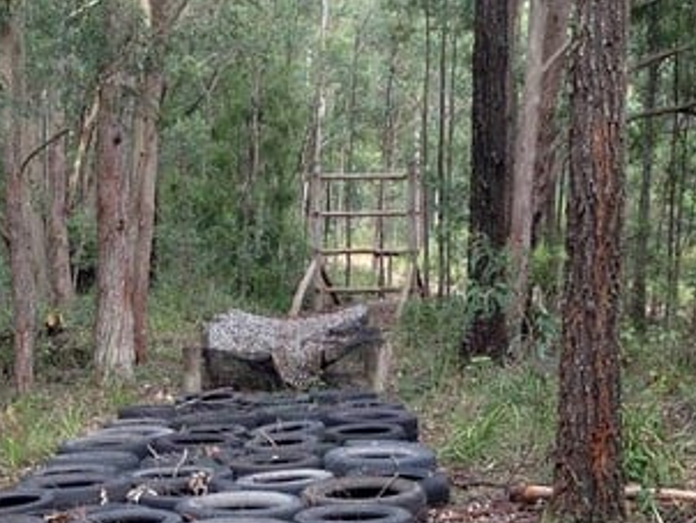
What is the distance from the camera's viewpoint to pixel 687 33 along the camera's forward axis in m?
17.9

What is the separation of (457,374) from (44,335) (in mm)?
5529

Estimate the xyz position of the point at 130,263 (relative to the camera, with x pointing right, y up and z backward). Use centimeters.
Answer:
(-270, -3, -1427)

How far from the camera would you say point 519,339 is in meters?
13.3

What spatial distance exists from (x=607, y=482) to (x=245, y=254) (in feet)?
60.2

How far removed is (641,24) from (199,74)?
7297mm

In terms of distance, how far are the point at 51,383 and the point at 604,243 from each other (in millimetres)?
8722

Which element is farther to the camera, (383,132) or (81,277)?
(383,132)

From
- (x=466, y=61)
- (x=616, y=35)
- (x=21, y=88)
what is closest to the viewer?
(x=616, y=35)

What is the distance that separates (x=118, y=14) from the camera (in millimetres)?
12866

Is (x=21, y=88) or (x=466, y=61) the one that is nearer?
(x=21, y=88)

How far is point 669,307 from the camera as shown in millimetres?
17358

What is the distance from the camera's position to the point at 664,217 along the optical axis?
866 inches

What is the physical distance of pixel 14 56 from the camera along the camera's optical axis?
12.1 meters

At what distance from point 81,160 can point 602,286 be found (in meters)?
16.8

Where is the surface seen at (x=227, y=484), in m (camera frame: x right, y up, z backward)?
(-0.78, -1.44, -7.40)

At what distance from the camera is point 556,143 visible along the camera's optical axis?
53.7 feet

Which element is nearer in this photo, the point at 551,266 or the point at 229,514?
the point at 229,514

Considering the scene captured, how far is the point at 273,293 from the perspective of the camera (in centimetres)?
2438

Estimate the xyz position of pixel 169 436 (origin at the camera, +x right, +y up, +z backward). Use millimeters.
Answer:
(-1412, -1384, -9056)

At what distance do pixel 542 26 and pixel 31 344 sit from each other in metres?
7.24

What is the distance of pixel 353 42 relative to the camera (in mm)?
34579

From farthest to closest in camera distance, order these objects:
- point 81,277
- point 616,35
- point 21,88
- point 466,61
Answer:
point 466,61
point 81,277
point 21,88
point 616,35
